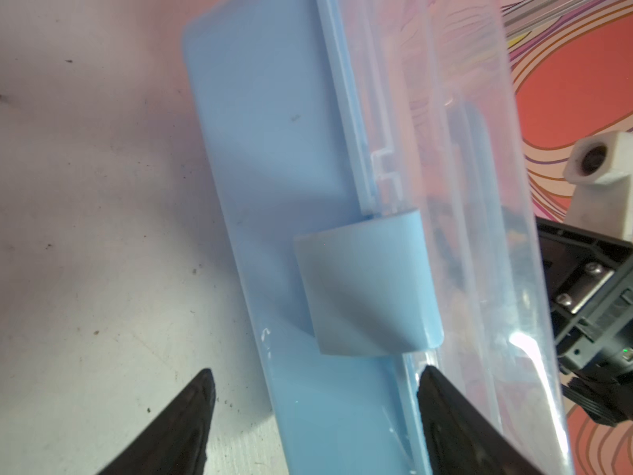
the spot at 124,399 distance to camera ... 130 mm.
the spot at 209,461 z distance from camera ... 158 mm.
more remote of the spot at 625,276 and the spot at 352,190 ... The spot at 625,276.
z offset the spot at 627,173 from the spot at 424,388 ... 81 mm.
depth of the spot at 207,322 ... 165 mm.
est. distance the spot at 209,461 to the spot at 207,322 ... 75 mm.
